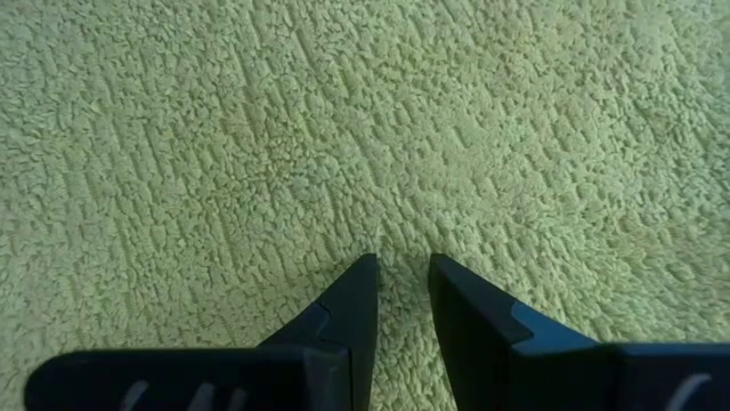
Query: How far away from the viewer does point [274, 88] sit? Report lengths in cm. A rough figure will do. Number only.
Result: 11
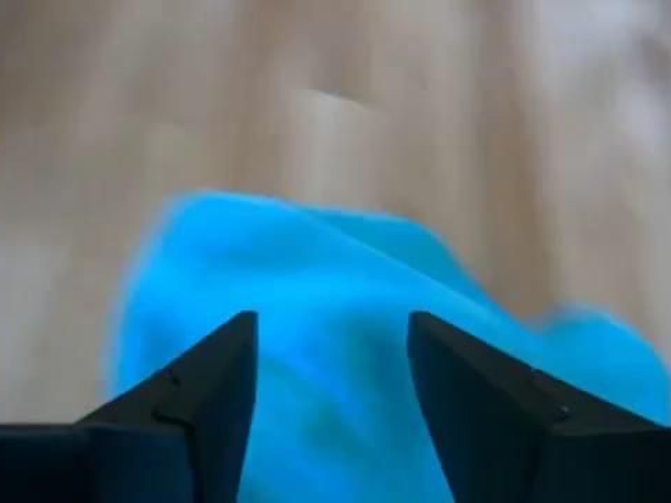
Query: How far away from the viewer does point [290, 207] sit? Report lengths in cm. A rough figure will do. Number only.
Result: 19
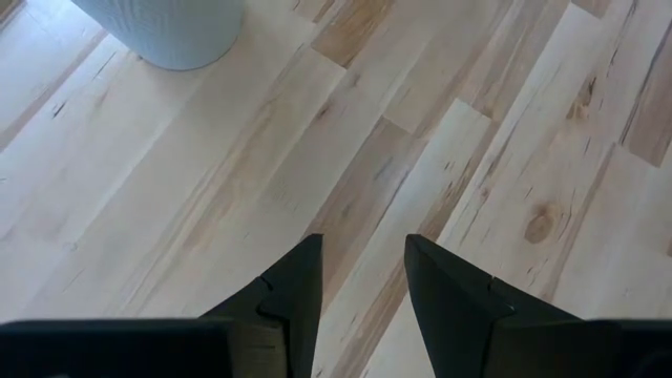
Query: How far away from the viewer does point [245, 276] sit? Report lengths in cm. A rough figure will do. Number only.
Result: 25
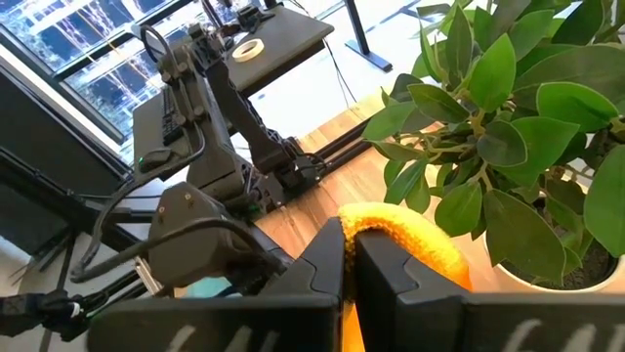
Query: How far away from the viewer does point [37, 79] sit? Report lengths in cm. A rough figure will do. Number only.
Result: 276
